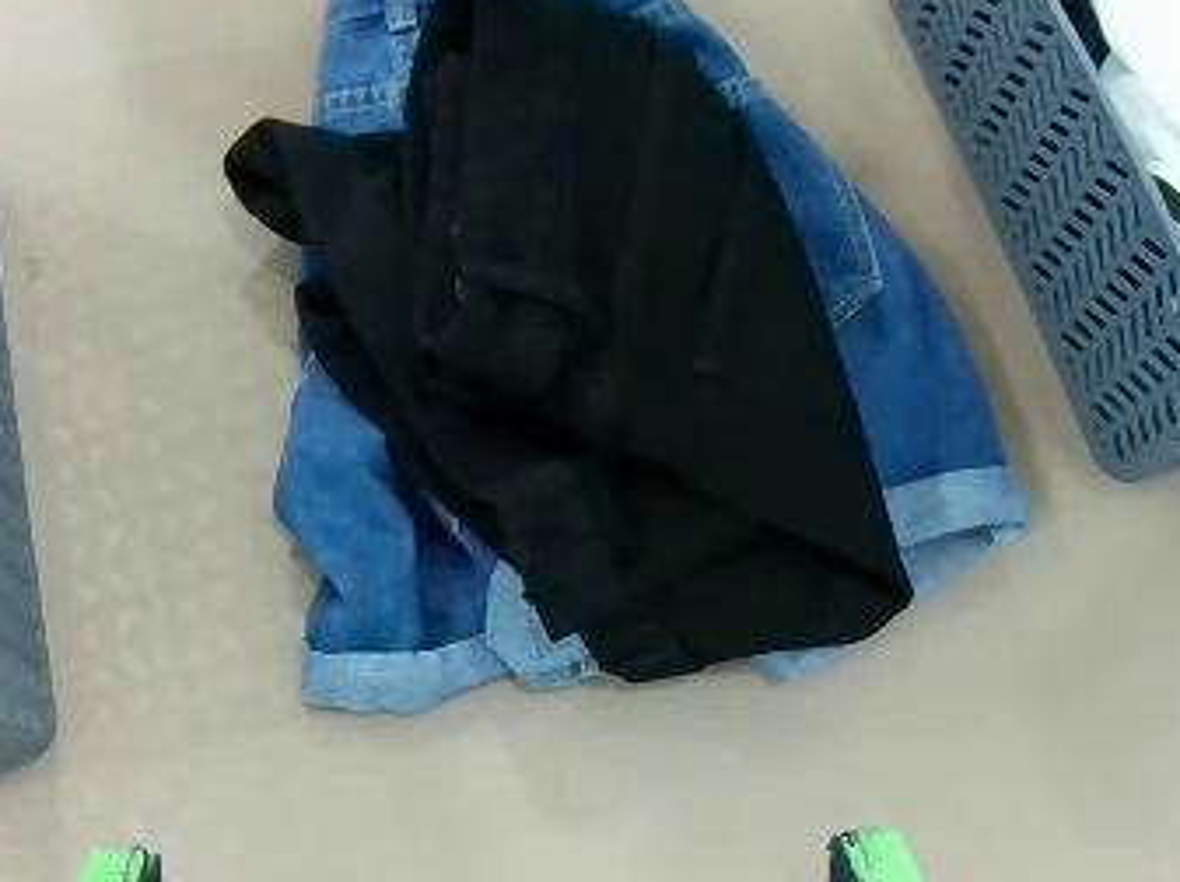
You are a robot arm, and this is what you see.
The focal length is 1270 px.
Edge to edge, how wide is the black garment at (558, 288), in cm? No need to be exact. 17 cm
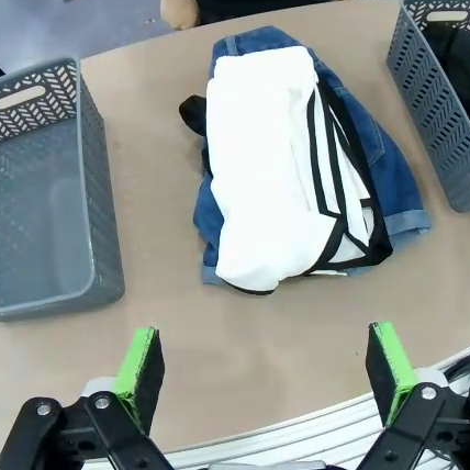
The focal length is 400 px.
Edge to edge, how wide is the white garment at (273, 236), in cm? No need to be exact. 16 cm
